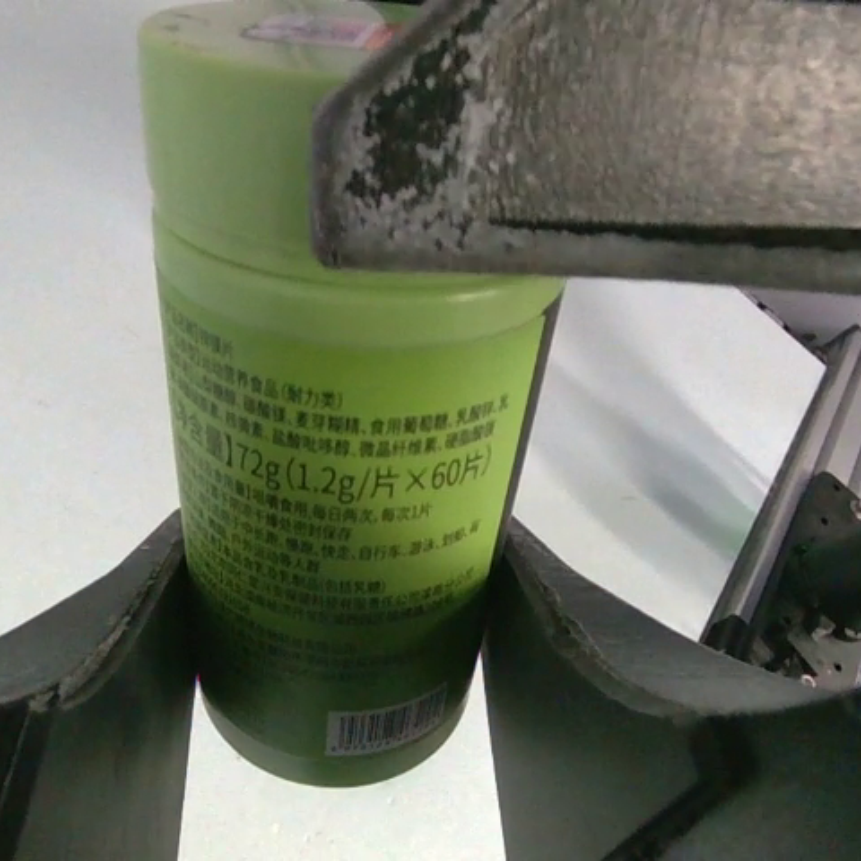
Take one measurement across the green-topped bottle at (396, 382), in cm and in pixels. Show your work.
Real size ≈ 4.7 cm
Edge pixels: (170, 405), (541, 368)
Size in the image = √((541 - 170)² + (405 - 368)²) = 373 px
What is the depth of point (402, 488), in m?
0.09
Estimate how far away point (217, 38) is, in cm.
7.4
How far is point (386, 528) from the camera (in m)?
0.10
